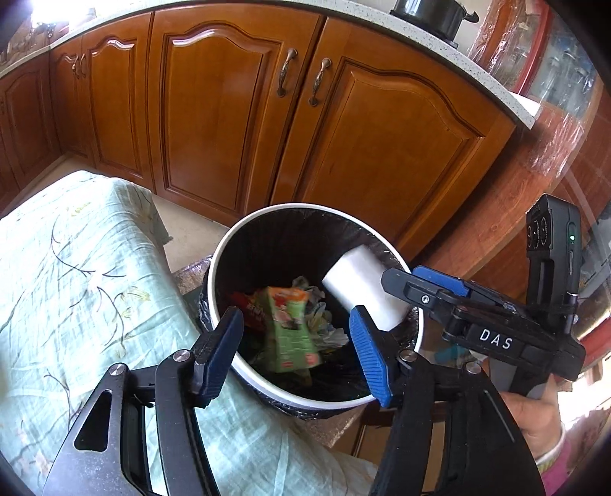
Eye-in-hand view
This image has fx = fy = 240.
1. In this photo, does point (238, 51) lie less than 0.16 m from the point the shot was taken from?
Nope
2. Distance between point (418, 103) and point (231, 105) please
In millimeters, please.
421 mm
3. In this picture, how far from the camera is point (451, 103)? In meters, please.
0.325 m
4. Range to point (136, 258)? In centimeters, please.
18.8 cm
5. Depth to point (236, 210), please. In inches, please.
28.8 in
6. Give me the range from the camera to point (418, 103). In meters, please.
0.357 m
